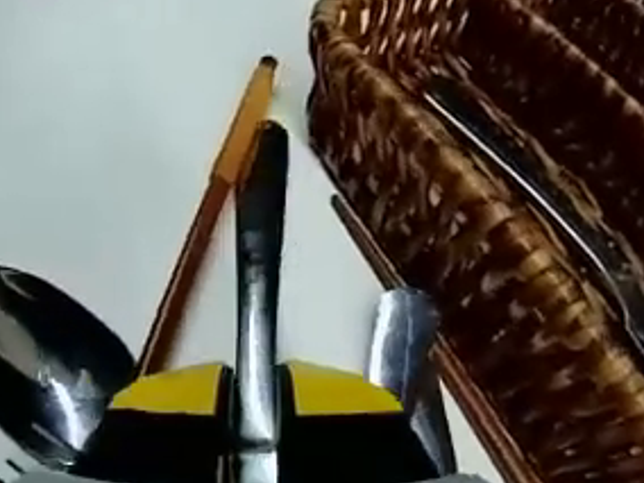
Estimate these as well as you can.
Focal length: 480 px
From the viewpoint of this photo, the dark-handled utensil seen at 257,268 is 14.3 cm away.
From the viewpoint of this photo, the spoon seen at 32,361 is 10.2 cm away.
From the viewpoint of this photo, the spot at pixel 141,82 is 18.3 cm away.
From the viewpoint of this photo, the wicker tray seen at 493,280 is 11.0 cm away.
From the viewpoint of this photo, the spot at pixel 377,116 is 12.6 cm away.
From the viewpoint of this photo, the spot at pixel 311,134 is 16.9 cm away.
